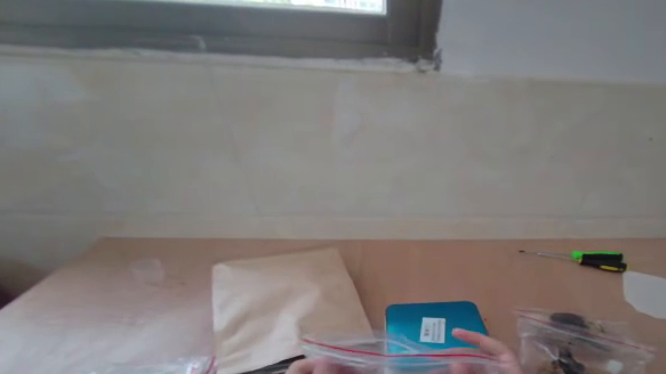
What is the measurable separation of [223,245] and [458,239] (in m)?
0.433

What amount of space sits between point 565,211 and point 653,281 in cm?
22.3

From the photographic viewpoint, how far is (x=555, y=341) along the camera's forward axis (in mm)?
345

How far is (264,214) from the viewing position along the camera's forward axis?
71.1 centimetres

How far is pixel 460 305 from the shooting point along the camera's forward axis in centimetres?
44.8

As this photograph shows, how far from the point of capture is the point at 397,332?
412 millimetres

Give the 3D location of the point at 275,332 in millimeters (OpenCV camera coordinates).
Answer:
(-73, 232, 430)

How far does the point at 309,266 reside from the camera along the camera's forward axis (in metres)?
0.540

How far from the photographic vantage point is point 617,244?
1.938 ft

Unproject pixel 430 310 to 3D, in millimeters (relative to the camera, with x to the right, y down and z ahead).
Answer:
(125, 218, 448)

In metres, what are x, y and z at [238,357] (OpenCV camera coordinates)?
(-0.109, 0.255, 0.406)

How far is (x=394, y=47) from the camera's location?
55.8 centimetres

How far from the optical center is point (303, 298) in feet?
1.566

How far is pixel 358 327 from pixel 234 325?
14.8 cm

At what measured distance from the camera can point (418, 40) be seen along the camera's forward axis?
21.65 inches
